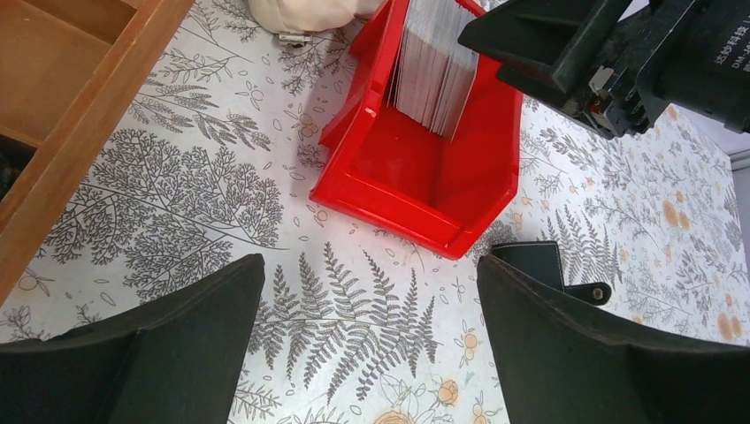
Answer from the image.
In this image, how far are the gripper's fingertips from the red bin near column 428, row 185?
roughly 18cm
